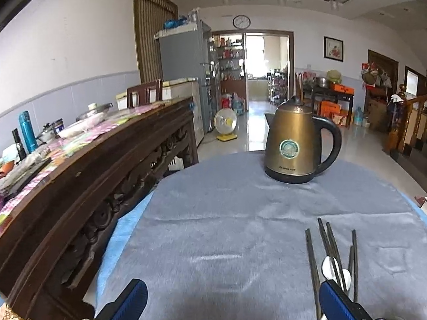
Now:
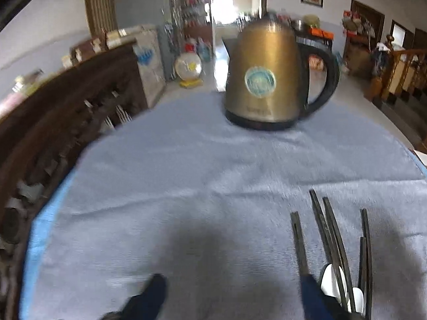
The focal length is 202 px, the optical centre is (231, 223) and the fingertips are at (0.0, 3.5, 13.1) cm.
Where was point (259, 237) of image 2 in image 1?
[285, 241]
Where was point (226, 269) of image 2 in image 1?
[265, 255]
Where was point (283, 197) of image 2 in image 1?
[301, 222]
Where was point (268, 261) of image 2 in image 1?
[290, 253]
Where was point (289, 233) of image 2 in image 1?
[304, 240]
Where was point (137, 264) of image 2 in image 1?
[208, 251]
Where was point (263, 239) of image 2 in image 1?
[287, 242]
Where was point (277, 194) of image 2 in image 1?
[297, 220]
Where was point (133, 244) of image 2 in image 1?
[205, 240]
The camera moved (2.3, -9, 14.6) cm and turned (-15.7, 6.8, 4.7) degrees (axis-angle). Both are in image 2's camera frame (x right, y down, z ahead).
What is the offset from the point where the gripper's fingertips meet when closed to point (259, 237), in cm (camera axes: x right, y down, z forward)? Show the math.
Same point in image 1: (285, 241)
Lens distortion: small
With the camera's turn undone = (285, 241) rotated by (15.7, -6.8, -4.7) degrees = (260, 182)
Parallax in y = 182 - 237 = -55 px
Pixels from centre = 182 - 223 = -41 px
Depth = (focal length × move down - pixels from centre × move ahead) / parallax = (202 × (-9) - (-41) × 14.6) / (-55) = (-1818 - (-598.6)) / (-55) = -1219.4 / (-55) = 22.2 cm
Right of the camera = (x - centre x) × depth / focal length = (259 - 231) × 22.2 / 202 = 3.1 cm
Down from the camera = (y - centre y) × depth / focal length = (237 - 223) × 22.2 / 202 = 1.5 cm
Offset = (right, down, depth) - fingertips = (3.1, 1.5, 22.2) - (0.0, 3.5, 13.1) = (3.1, -2.0, 9.1) cm
Between the fingers? no
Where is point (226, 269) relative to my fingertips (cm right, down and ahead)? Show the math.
Same point in image 1: (265, 255)
Lens distortion: small
With the camera's turn undone = (265, 255) rotated by (15.7, -6.8, -4.7) degrees = (241, 197)
Parallax in y = 197 - 269 = -72 px
Pixels from centre = 197 - 223 = -26 px
Depth = (focal length × move down - pixels from centre × move ahead) / parallax = (202 × (-9) - (-26) × 14.6) / (-72) = (-1818 - (-379.6)) / (-72) = -1438.4 / (-72) = 20.0 cm
Right of the camera ≈ -0.6 cm
Down from the camera ≈ 4.7 cm
Offset = (right, down, depth) - fingertips = (-0.6, 4.7, 20.0) - (0.0, 3.5, 13.1) = (-0.6, 1.2, 6.9) cm
Between the fingers? no
